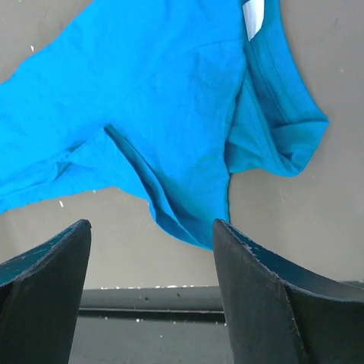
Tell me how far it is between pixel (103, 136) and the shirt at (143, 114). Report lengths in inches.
1.8 in
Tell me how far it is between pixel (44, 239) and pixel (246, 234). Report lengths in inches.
11.1 in
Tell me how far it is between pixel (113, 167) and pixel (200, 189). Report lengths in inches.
3.4 in
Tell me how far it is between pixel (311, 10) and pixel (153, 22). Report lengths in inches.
4.6 in
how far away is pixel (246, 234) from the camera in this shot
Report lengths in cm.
26.7 cm
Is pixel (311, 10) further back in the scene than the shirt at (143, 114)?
No
